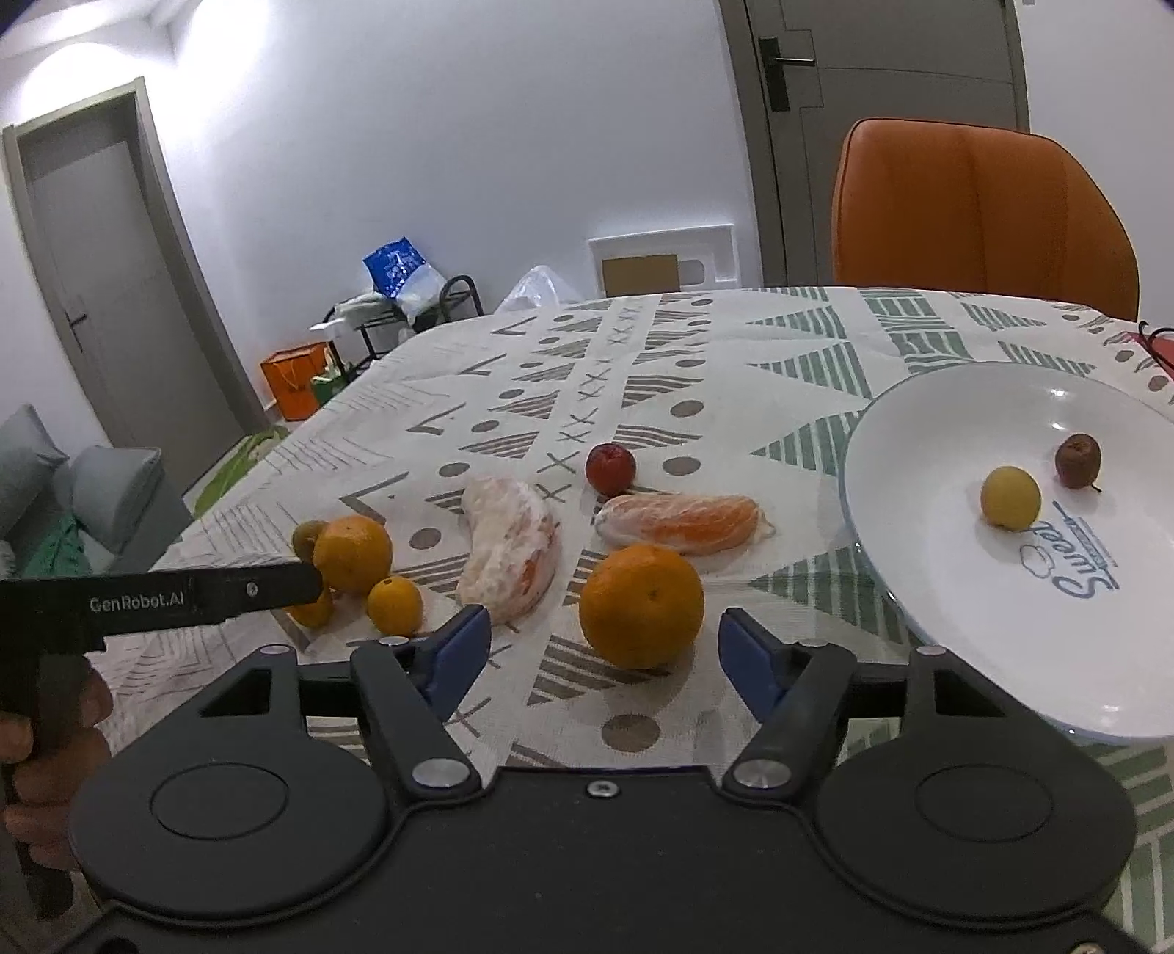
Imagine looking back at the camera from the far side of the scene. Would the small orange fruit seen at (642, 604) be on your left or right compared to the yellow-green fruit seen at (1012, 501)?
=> Right
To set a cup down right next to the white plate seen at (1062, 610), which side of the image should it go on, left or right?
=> Right
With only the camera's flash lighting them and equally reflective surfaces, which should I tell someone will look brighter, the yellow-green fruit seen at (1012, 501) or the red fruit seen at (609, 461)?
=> The yellow-green fruit
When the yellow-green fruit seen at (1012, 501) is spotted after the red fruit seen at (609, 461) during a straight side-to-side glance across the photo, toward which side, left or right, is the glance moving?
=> Right
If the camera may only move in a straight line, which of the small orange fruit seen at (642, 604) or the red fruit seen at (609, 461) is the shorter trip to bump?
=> The small orange fruit
